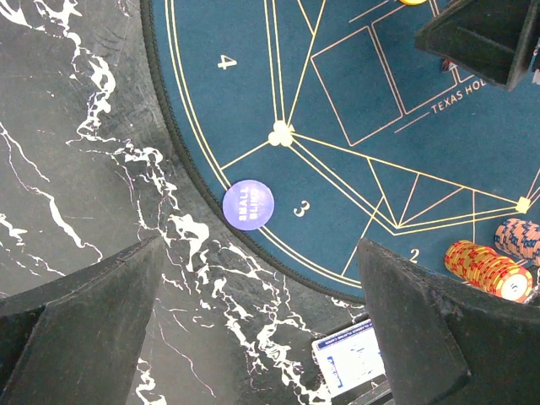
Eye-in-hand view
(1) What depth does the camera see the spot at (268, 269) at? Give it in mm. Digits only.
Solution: 336
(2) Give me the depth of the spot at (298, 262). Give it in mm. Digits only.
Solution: 335
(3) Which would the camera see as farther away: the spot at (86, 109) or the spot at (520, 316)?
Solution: spot at (86, 109)
